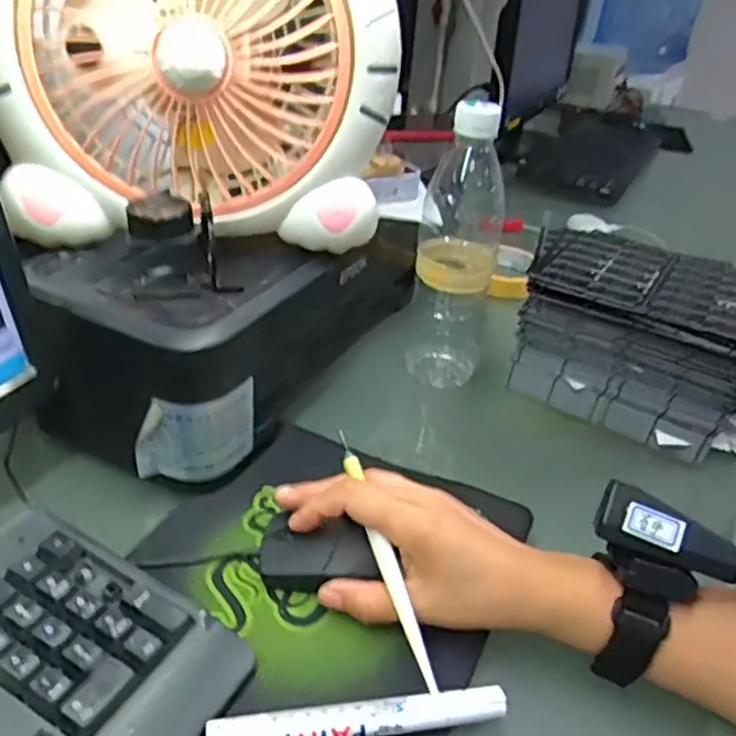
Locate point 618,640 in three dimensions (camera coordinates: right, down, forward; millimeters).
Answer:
(130, 141, 367)

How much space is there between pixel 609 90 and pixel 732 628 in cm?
154.4

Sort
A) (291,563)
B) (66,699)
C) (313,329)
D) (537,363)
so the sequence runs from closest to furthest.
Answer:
(66,699) → (291,563) → (313,329) → (537,363)

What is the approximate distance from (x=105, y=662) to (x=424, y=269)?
361 millimetres

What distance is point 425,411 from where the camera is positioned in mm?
638

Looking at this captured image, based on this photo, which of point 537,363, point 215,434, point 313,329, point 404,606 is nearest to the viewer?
point 404,606

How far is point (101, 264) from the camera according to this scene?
0.470 m

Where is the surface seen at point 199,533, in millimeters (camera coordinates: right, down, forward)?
(-131, 129, 551)

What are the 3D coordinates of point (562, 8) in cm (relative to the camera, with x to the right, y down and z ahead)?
(33.3, -61.5, 121.2)

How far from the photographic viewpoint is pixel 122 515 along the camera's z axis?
477mm

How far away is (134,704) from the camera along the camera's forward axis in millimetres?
328

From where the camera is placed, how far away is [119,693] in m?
0.327

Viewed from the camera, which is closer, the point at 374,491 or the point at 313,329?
the point at 374,491

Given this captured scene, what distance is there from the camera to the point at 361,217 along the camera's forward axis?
0.498 meters

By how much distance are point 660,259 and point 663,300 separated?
0.093m

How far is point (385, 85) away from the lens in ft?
1.507

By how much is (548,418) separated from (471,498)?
0.148m

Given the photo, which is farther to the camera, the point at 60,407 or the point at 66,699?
the point at 60,407

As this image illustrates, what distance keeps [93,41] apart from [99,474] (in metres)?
0.272

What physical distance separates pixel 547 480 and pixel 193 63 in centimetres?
41.7

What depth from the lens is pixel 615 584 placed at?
371mm

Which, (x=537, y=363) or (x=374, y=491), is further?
(x=537, y=363)

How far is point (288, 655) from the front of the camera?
37.7 cm
